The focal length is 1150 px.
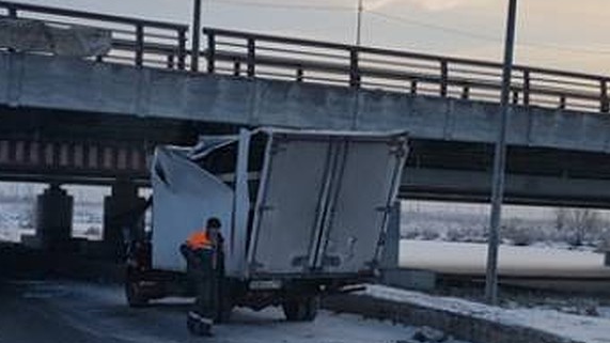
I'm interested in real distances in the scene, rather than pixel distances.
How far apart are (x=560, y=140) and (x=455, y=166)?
5059 mm

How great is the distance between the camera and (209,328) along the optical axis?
56.9 feet

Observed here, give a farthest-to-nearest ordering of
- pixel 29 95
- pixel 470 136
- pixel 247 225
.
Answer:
pixel 470 136, pixel 29 95, pixel 247 225

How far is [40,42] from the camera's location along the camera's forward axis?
25.2 m

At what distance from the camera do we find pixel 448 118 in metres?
32.0

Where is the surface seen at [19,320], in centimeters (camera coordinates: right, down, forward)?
(-472, 246, 1878)

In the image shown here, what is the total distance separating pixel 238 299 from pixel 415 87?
49.2 ft

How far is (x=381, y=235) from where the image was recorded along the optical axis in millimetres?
19758

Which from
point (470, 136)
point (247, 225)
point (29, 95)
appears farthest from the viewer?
point (470, 136)

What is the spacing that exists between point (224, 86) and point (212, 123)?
1091 millimetres

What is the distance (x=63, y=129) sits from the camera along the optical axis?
31782mm

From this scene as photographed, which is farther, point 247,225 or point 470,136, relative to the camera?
point 470,136

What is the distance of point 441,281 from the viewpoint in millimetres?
37266

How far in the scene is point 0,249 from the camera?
152ft

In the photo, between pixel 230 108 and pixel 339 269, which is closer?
pixel 339 269

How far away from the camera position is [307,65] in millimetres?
30305

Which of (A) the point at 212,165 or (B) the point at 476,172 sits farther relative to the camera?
(B) the point at 476,172

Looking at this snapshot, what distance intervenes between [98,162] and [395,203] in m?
15.1

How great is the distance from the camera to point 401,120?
31332mm

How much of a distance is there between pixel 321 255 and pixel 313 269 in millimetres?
261

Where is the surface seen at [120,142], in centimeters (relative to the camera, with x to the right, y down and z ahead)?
(-552, -87, 3423)

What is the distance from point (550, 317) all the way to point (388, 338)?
8.10 ft

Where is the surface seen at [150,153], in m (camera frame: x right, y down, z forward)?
(-4.57, -0.54, 33.84)
